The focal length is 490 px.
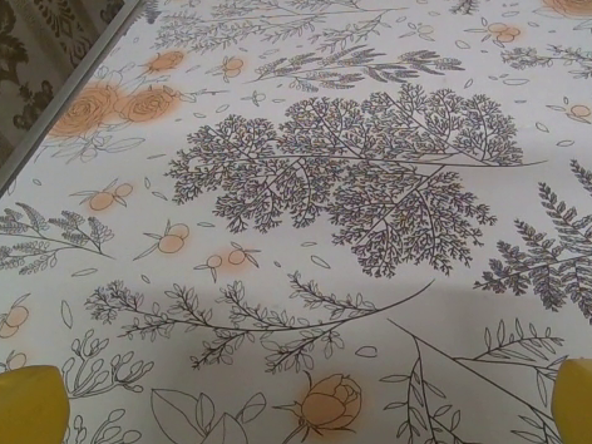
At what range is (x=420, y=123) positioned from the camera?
22.0cm

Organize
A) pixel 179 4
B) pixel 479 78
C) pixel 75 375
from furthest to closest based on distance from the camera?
pixel 179 4 → pixel 479 78 → pixel 75 375

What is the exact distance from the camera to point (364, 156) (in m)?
0.214

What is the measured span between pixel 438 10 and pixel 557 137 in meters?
0.114

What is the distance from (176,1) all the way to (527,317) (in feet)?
0.983

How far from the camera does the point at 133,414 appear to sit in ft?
0.533

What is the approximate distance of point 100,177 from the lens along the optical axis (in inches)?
9.30

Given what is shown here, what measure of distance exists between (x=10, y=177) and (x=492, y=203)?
0.236m

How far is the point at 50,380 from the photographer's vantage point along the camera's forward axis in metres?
0.091

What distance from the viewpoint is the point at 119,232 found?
0.213m

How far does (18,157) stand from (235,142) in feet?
0.456

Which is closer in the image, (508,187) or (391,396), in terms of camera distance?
(391,396)

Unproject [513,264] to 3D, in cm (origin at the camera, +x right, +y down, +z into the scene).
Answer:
(7.6, 1.5, 17.0)

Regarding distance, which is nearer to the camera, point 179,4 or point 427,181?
point 427,181

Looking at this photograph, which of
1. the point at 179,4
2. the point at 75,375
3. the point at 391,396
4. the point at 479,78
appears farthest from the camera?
the point at 179,4

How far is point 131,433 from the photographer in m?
0.159

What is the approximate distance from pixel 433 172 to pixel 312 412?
107 millimetres

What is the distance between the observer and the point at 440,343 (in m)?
0.158

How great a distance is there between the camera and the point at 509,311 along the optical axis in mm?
160

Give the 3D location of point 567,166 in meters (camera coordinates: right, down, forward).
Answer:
(0.108, -0.022, 0.191)

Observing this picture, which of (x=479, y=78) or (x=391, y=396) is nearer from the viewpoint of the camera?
(x=391, y=396)

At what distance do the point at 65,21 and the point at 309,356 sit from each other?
360 mm

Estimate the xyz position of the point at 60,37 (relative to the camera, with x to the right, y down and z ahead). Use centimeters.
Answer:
(-18.8, -14.7, 38.3)
